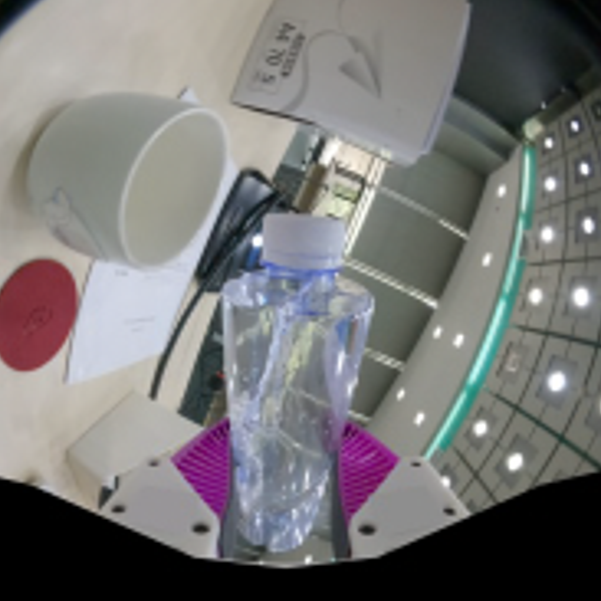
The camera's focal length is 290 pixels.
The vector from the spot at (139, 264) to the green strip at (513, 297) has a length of 362.4 cm.
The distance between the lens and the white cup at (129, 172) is 7.9 cm.
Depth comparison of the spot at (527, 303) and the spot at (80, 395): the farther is the spot at (527, 303).
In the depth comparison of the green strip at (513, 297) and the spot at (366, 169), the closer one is the green strip at (513, 297).
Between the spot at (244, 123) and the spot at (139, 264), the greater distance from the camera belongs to the spot at (244, 123).
